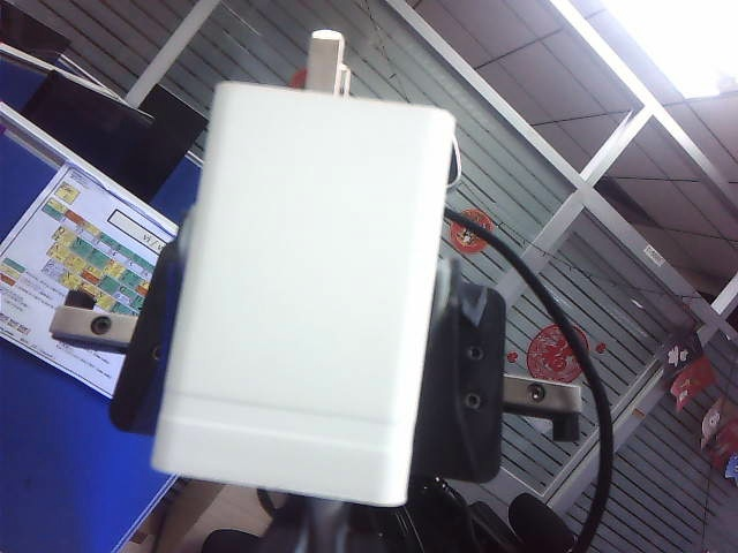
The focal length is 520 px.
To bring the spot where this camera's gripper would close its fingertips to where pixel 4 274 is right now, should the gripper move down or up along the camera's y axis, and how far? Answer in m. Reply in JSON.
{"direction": "up", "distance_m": 0.041}

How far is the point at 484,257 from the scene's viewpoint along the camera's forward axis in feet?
6.430

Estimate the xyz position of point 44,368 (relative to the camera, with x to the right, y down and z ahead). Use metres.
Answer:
(-0.384, 0.104, 0.604)

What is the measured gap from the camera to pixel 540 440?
215.2cm

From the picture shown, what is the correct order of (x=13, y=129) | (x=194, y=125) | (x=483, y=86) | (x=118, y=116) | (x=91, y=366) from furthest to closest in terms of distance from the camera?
1. (x=483, y=86)
2. (x=194, y=125)
3. (x=118, y=116)
4. (x=91, y=366)
5. (x=13, y=129)

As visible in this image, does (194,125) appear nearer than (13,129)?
No

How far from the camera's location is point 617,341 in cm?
215.9

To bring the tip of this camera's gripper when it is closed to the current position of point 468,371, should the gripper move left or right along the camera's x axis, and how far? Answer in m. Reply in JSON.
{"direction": "right", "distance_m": 0.036}

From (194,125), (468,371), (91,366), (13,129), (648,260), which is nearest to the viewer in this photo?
(468,371)

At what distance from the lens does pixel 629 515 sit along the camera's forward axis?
2.365 m

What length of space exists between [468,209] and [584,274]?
54.9 centimetres

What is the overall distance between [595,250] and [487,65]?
1.650 m

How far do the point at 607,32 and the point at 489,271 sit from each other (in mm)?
1195

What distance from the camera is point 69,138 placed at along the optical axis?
979 mm

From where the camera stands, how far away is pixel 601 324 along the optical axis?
212.7cm

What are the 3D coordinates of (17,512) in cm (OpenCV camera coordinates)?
(-43.5, 28.3, 62.8)

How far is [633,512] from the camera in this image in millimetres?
2368

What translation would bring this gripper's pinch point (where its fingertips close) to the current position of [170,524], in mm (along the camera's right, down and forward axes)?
(-685, 784, 1655)

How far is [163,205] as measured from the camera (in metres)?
1.699

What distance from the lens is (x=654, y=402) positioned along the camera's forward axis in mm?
2230

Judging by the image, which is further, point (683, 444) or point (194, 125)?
point (683, 444)

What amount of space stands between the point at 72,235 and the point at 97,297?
0.075 m

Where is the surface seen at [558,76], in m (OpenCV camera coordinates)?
(0.940, -1.055, 2.754)

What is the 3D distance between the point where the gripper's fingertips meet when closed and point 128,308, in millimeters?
591

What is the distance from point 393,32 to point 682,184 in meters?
1.931

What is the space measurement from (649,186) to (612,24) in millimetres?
1237

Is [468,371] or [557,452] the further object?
[557,452]
